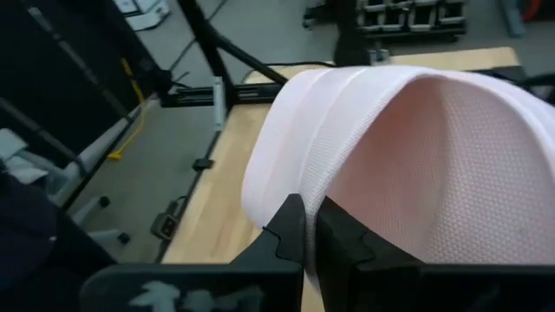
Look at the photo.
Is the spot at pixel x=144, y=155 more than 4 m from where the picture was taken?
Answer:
No
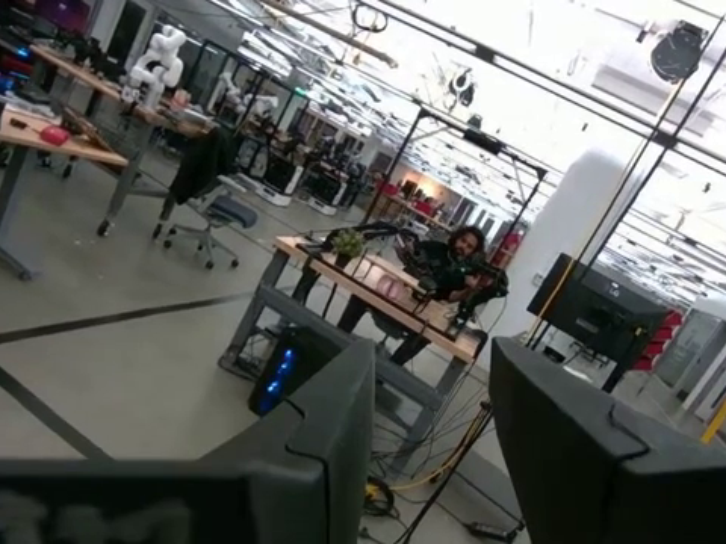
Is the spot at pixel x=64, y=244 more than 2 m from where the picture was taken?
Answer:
Yes
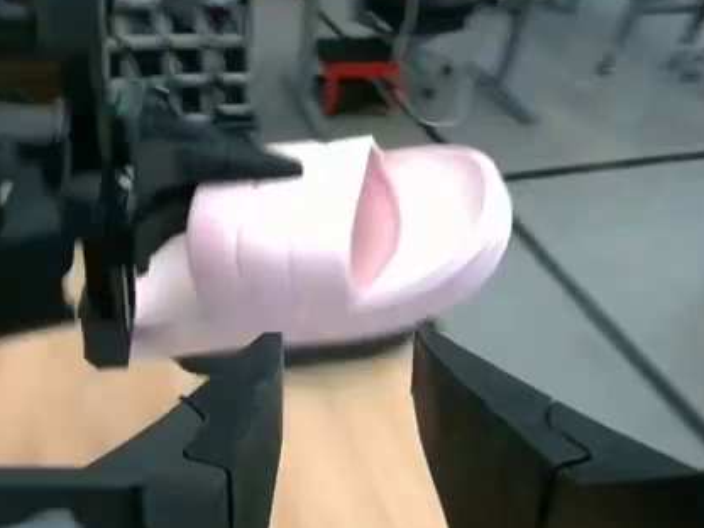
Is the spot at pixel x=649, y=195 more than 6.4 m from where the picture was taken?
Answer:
No
